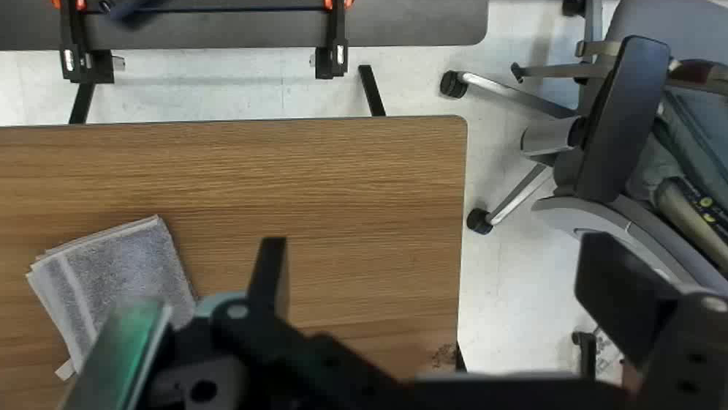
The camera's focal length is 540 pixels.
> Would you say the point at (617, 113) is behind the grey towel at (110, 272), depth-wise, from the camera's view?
yes
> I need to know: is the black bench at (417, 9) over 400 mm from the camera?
yes
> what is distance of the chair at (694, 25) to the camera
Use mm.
995 mm
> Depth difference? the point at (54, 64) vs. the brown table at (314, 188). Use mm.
523 mm
